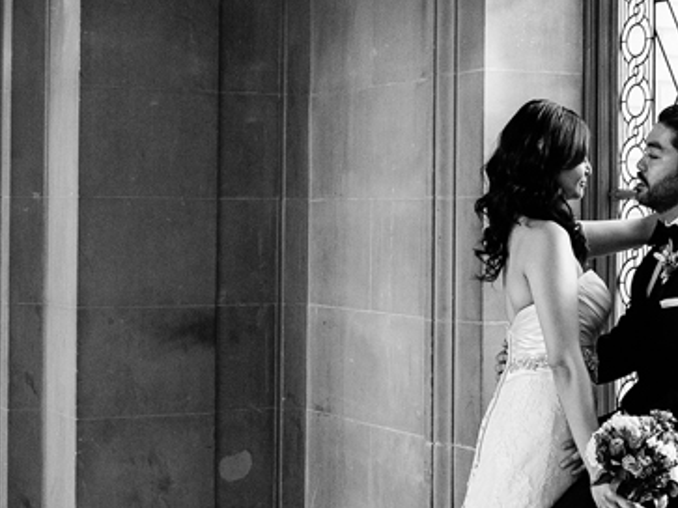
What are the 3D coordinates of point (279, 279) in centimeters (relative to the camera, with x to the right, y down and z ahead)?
(-26, 11, 783)

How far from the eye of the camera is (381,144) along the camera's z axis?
711 centimetres

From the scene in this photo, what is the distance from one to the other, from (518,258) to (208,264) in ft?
8.39

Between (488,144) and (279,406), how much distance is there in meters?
1.93

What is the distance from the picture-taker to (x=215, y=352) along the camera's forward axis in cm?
768

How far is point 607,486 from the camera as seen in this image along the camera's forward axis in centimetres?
499

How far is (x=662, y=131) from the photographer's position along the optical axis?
5276mm

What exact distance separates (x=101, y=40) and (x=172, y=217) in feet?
2.52

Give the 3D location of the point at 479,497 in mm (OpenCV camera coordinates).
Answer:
(419, 730, 5384)

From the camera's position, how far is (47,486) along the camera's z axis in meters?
7.84

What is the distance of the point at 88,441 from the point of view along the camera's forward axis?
7.43 m

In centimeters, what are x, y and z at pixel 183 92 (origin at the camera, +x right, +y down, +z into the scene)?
(-64, -66, 760)

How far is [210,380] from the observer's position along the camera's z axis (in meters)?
7.66

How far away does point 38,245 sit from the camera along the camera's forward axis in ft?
26.0

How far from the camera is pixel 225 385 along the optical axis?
25.3ft

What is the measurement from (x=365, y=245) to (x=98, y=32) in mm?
1390

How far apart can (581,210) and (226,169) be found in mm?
1798

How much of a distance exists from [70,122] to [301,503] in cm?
187
